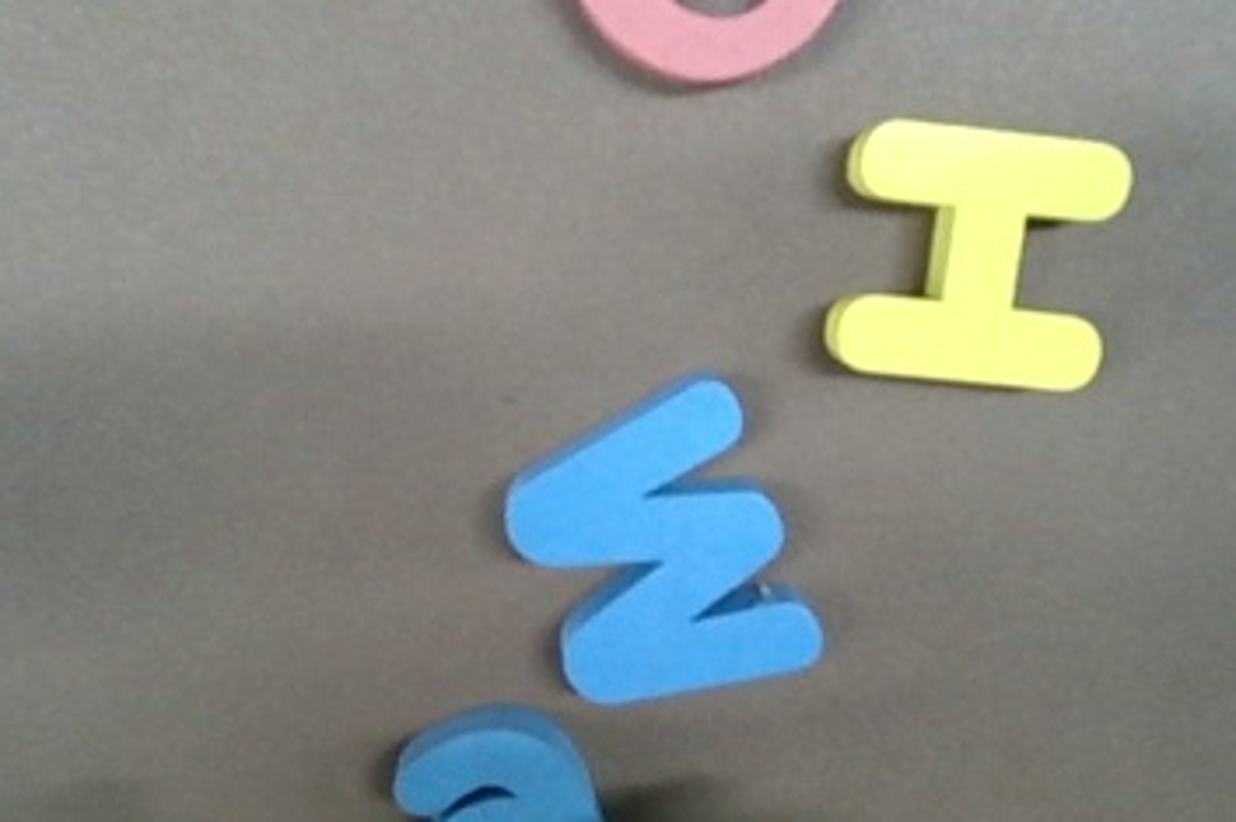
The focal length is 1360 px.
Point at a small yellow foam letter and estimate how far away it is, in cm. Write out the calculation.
Pixel: (989, 180)
Opposite edges: (963, 384), (993, 131)
Size in pixels = √((993 − 963)² + (384 − 131)²) = 255 px
Physical size ≈ 3.0 cm
Depth = focal length × physical size / size in pixels = 1360 × 3.0 / 255 = 16.0 cm
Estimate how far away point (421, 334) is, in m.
0.17
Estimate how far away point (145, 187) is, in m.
0.16
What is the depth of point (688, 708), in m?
0.18
